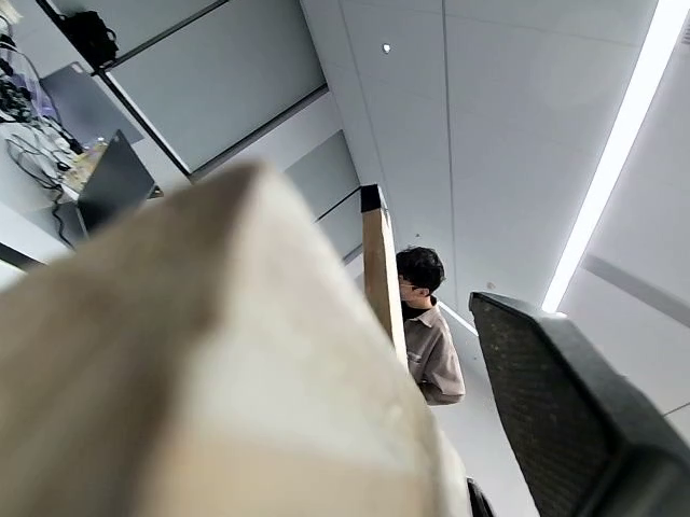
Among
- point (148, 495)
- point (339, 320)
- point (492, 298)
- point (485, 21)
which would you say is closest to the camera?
point (148, 495)

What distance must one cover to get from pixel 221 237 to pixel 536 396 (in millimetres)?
68

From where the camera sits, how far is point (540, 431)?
64 mm

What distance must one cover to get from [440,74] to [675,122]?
105.9 cm

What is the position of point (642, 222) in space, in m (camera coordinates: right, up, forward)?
(1.184, 0.235, 1.342)

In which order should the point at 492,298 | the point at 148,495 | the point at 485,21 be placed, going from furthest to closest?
the point at 485,21, the point at 492,298, the point at 148,495

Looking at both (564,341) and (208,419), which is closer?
(208,419)

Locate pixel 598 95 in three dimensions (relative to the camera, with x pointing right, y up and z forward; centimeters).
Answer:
(86.9, 65.5, 115.6)

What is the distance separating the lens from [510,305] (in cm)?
7.9

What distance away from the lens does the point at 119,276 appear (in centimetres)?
5.7

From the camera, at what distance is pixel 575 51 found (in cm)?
112.5

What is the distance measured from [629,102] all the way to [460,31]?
0.779 meters

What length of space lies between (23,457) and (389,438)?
0.164 feet

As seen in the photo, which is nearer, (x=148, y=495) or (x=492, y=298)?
(x=148, y=495)

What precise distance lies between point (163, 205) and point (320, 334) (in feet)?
0.190

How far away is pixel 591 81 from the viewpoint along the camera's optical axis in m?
1.146

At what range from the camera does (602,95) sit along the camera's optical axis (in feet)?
3.754

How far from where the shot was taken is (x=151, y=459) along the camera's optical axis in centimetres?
3.6

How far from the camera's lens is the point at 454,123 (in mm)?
1838

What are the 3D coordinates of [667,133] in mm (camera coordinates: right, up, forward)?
(1047, 490, 1074)

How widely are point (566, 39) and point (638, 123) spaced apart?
1.249 ft

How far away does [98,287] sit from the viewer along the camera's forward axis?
0.184 feet

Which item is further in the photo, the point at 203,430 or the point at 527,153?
the point at 527,153
